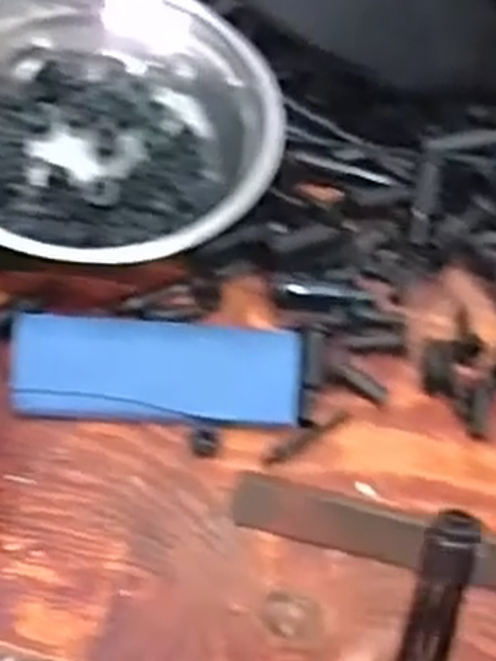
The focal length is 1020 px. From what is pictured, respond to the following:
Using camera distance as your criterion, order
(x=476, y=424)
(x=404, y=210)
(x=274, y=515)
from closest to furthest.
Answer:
(x=274, y=515) → (x=476, y=424) → (x=404, y=210)

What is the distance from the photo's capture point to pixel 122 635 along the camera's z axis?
509 mm

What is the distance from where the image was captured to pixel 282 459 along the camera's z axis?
0.580 meters

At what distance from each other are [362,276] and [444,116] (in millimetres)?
160

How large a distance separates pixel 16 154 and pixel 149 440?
0.212 meters

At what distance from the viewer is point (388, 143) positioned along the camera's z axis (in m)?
0.753

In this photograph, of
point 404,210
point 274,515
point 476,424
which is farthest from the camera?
point 404,210

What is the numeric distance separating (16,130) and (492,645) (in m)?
0.430

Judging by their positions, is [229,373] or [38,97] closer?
[229,373]

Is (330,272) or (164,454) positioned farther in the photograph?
(330,272)

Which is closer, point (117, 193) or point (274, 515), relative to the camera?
point (274, 515)

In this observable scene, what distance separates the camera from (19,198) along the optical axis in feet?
2.085

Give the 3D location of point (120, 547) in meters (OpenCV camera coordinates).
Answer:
(-0.069, 0.117, 0.542)

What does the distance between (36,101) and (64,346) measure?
0.192m

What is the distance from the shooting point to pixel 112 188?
2.115 feet

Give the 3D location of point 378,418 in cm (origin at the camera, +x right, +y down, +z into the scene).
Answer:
(7.7, 5.3, 60.9)

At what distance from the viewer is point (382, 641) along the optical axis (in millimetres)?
398

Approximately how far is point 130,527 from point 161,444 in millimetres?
58

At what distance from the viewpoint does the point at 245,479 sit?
0.559m

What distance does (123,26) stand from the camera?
0.653 meters

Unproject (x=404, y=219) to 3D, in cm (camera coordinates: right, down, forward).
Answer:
(10.0, -7.0, 68.1)

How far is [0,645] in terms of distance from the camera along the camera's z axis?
1.658ft

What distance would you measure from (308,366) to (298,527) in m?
0.101
